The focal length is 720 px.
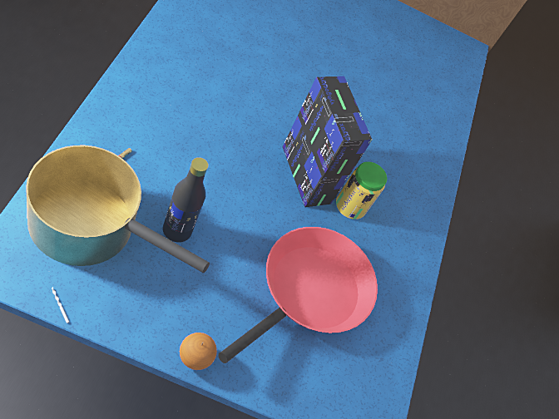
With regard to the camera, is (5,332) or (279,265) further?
(5,332)

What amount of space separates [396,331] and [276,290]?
26.8 cm

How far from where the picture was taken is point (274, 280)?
57.70 inches

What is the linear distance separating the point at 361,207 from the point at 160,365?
0.551 meters

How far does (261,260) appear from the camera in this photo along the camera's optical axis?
1487mm

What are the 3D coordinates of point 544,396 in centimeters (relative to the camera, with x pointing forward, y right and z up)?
(254.1, 95.5, -67.7)

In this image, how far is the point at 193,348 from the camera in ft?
4.201

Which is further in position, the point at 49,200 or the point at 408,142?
the point at 408,142

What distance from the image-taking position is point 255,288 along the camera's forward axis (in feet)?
4.754

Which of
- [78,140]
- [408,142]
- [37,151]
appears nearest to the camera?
[78,140]

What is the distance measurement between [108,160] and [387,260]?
2.070 feet

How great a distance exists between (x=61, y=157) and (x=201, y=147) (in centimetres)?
32.9

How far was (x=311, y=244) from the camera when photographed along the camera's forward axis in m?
1.531

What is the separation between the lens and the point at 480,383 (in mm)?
2494

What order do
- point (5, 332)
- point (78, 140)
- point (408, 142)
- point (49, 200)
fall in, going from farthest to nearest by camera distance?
point (5, 332) → point (408, 142) → point (78, 140) → point (49, 200)

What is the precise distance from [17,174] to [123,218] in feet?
3.698

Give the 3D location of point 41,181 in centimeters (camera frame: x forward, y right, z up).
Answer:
(138.5, -45.1, 5.3)

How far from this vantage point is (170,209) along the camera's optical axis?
1.383 metres

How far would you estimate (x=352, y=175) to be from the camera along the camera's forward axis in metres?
1.539

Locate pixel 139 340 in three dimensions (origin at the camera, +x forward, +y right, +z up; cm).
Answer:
(132.3, -25.5, -23.9)

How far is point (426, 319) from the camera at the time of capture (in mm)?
1526

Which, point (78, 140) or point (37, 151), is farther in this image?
point (37, 151)

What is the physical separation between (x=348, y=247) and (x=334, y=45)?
644 millimetres
